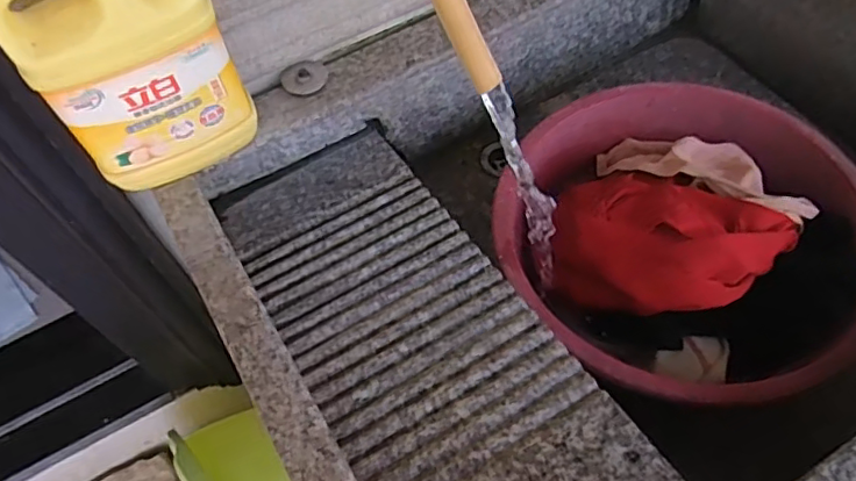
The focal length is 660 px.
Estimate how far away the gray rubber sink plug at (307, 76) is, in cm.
66.8
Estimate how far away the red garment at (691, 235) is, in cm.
63.3
